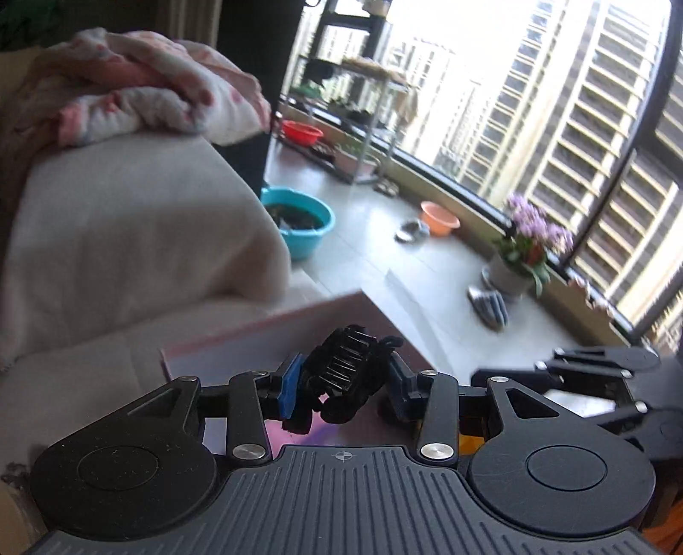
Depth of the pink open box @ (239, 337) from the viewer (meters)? 0.24 meters
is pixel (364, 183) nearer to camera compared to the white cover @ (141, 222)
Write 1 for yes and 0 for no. 0
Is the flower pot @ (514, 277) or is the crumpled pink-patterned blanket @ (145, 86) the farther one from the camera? the flower pot
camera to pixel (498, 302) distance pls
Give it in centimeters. 136 centimeters
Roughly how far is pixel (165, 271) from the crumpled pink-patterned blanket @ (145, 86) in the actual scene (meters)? 0.24 meters
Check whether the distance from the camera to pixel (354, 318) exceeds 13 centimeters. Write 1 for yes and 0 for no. 1
